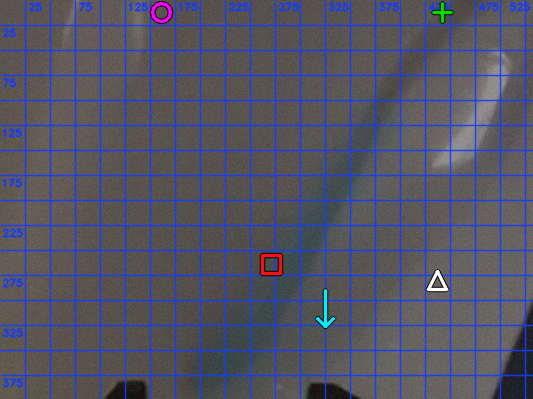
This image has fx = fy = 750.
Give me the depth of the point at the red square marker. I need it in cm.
20.8 cm
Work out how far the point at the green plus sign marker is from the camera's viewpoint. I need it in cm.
19.8 cm
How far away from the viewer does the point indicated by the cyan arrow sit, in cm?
20.7 cm
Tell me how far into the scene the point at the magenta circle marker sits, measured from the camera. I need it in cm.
20.9 cm
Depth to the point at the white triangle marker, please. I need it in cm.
20.3 cm
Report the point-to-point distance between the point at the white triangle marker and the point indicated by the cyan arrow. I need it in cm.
3.2 cm
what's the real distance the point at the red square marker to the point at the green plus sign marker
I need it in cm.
7.7 cm
